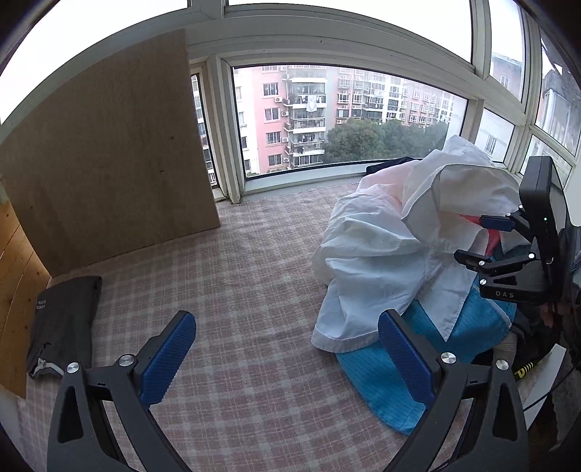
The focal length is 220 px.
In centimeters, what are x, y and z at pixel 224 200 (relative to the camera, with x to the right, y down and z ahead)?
(-15.0, -10.6, 51.1)

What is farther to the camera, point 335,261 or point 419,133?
point 419,133

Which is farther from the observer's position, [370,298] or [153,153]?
[153,153]

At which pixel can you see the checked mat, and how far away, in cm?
(236,291), 33.6 cm

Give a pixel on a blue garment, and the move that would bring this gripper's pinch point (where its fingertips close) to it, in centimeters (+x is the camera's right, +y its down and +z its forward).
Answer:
(381, 367), offset (11.3, 11.1, 9.3)

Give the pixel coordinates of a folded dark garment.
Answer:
[62, 320]

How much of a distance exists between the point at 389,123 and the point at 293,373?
67.0 centimetres

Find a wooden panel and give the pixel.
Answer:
(25, 278)

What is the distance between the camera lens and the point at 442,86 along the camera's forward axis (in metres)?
0.45

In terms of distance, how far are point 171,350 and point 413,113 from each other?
0.79 m

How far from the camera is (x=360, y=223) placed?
292 mm

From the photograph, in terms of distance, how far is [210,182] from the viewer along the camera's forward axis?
0.39 m

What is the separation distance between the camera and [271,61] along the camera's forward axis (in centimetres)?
34.2

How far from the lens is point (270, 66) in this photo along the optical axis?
359mm

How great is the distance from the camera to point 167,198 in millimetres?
371

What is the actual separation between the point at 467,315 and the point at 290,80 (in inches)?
21.69

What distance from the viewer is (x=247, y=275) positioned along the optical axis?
0.36 metres

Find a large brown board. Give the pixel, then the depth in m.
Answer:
(109, 163), 0.286 m

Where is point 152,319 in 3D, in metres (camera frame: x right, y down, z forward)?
(-0.214, 0.118, 0.296)

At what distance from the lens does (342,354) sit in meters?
0.24

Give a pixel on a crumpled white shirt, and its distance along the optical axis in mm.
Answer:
(385, 251), 265 mm

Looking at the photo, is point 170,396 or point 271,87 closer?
point 170,396

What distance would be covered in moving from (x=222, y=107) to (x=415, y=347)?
44.8 cm
